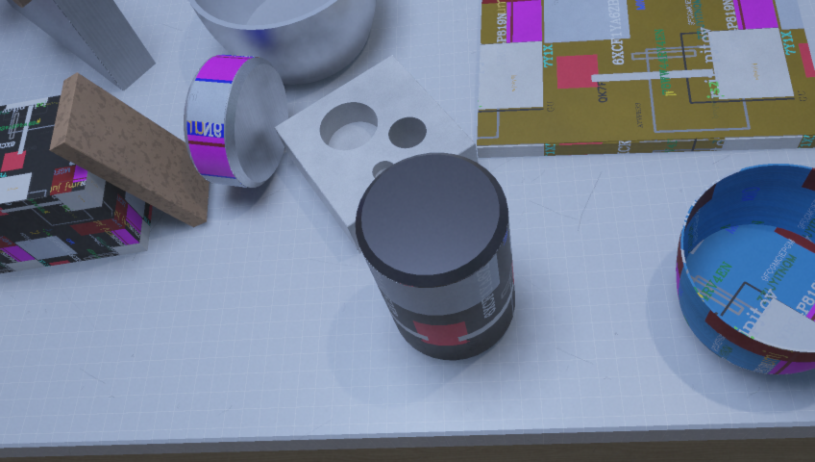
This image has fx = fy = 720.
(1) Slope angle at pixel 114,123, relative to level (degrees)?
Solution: 68 degrees
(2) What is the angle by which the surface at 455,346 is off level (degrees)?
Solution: 90 degrees
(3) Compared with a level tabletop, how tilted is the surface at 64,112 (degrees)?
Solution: 21 degrees
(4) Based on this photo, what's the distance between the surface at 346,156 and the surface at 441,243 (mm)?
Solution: 147 mm
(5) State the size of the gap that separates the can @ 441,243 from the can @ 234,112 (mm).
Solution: 112 mm
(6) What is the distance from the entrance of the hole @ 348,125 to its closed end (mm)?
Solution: 21 mm
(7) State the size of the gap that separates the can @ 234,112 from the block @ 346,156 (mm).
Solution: 4 mm
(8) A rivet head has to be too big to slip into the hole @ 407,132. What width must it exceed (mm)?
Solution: 25 mm
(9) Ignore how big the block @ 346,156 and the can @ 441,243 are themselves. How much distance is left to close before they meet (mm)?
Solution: 28 mm
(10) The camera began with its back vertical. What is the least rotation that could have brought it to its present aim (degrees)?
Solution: 60 degrees
